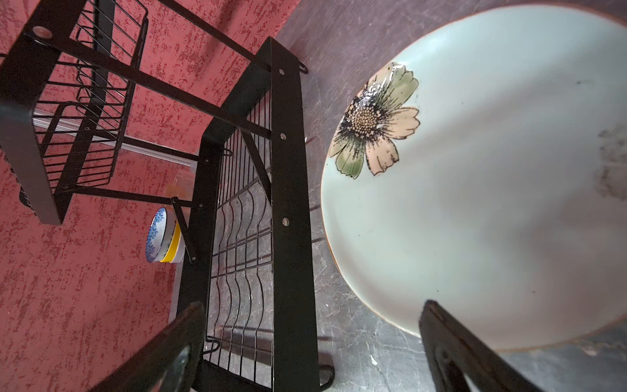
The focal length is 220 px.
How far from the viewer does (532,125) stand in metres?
0.13

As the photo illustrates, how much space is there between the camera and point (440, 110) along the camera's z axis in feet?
0.54

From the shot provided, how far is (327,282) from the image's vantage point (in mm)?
235

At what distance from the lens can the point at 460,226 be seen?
0.15 m

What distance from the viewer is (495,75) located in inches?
5.65

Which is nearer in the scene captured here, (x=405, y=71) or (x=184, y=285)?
(x=405, y=71)

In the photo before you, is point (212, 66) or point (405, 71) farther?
point (212, 66)

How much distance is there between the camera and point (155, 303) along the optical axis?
2.291 ft

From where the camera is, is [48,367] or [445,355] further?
[48,367]

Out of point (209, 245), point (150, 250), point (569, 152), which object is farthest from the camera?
point (150, 250)

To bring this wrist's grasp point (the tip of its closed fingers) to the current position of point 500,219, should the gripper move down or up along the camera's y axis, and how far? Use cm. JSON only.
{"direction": "up", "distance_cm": 3.4}

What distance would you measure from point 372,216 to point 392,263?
38mm

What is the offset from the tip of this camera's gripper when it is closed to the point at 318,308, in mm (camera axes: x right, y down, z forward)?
(11, 69, 143)

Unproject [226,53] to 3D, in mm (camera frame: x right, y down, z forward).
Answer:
(-199, -304, 524)

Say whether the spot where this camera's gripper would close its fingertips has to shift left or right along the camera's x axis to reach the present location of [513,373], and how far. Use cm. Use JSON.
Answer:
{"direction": "right", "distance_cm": 5.6}

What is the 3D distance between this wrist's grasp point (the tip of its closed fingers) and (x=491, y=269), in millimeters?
114

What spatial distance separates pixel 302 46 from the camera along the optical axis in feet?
1.22

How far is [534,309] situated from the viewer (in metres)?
0.11

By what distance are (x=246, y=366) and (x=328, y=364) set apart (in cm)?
16.5

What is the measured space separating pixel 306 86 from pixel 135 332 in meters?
0.80

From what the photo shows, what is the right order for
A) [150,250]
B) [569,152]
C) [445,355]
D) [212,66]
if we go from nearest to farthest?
[445,355], [569,152], [150,250], [212,66]

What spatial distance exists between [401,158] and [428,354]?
0.424ft

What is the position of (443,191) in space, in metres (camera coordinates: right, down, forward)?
(0.097, 0.001, 0.159)

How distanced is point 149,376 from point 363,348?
175mm

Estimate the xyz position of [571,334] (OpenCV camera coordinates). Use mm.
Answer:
(110, 57, 92)

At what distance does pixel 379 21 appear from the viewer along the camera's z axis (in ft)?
0.82
